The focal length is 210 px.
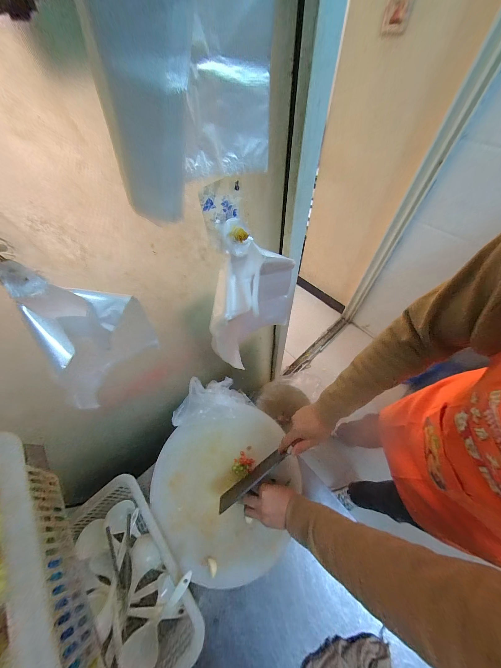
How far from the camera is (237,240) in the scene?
13.45 inches

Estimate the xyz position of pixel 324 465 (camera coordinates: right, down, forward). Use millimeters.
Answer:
(449, 802, 1300)

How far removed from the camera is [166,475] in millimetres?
552

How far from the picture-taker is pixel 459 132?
76.8cm

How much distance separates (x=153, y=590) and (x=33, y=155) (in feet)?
2.559

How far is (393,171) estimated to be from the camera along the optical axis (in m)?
1.027

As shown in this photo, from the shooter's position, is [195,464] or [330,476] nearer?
[195,464]

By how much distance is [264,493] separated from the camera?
45.2cm

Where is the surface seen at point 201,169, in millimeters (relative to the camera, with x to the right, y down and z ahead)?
(-61, -203, 263)

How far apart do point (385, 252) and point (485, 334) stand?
1.094m

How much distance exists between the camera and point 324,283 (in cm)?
171.7

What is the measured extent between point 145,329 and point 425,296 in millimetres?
491

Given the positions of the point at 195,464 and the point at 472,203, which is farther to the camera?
the point at 472,203

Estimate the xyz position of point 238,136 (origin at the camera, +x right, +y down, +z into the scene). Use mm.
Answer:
(-14, -239, 258)

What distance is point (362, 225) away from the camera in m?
1.310

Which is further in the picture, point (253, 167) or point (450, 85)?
point (450, 85)

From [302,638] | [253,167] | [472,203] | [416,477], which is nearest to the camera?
[253,167]

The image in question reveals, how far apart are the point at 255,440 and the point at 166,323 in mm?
406

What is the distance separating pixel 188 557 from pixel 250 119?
784mm

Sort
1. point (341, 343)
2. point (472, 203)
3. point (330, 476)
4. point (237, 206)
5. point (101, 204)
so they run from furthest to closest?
point (341, 343) > point (330, 476) > point (472, 203) > point (237, 206) > point (101, 204)

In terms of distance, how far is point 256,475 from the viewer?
532 mm

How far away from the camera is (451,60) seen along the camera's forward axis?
0.691m

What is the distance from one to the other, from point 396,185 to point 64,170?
142.6 centimetres
